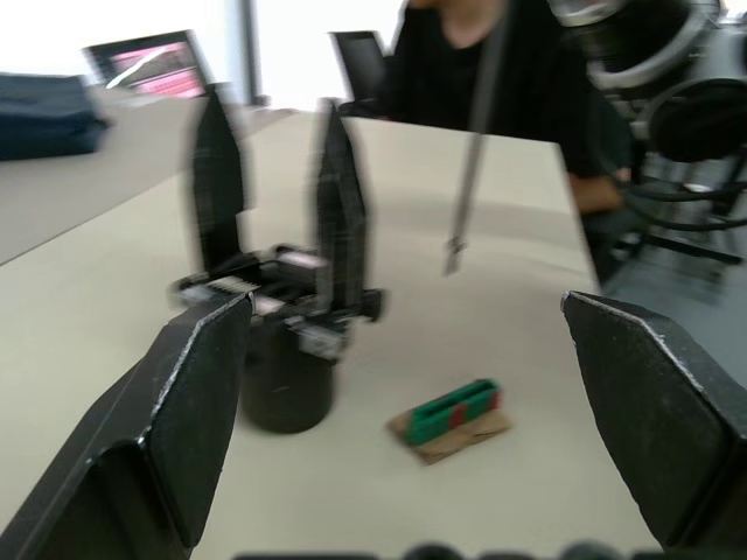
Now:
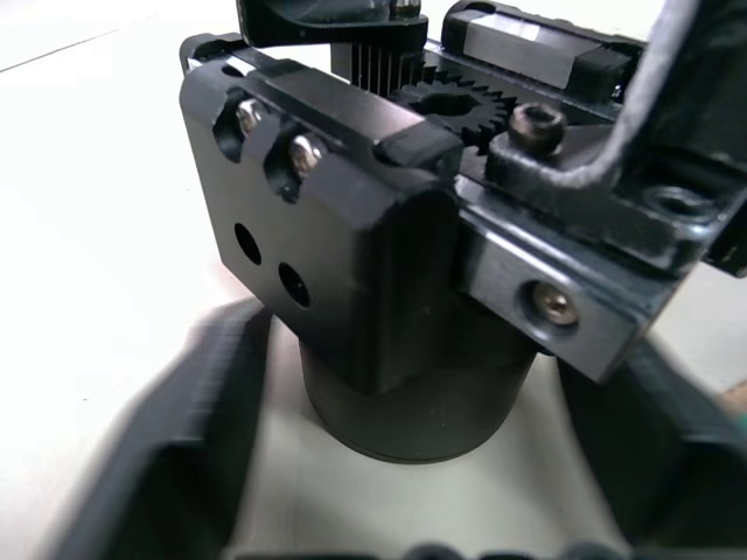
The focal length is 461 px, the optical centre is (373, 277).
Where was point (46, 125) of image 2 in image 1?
[77, 297]
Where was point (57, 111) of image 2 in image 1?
[82, 287]
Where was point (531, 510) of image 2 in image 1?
[345, 465]
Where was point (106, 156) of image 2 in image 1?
[121, 316]
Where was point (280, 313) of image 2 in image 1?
on the gripper
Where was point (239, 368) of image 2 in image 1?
on the gripper
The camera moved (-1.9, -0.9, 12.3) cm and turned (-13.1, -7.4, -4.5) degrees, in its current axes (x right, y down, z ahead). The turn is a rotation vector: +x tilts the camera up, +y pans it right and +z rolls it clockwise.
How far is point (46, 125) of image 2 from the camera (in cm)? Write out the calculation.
In image 1: (77, 297)
Lens distortion: small
With the camera's turn undone = (77, 297) rotated by (13.1, 7.4, 4.5) degrees = (153, 173)
Shift in x = 153 - 46 = 107 px
Pixels from centre = 153 - 373 = -220 px
Depth = (focal length * move right - pixels from centre * move ahead) / shift = (461 * (-1.9) - (-220) * 12.3) / 107 = (-875.9 - (-2706)) / 107 = 1830.1 / 107 = 17.1 cm
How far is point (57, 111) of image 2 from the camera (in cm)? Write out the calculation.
In image 1: (82, 287)
Lens distortion: small
With the camera's turn undone = (82, 287) rotated by (13.1, 7.4, 4.5) degrees = (157, 163)
Shift in x = 157 - 57 = 100 px
Pixels from centre = 157 - 373 = -216 px
Depth = (focal length * move right - pixels from centre * move ahead) / shift = (461 * (-1.9) - (-216) * 12.3) / 100 = (-875.9 - (-2656.8)) / 100 = 1780.9 / 100 = 17.8 cm
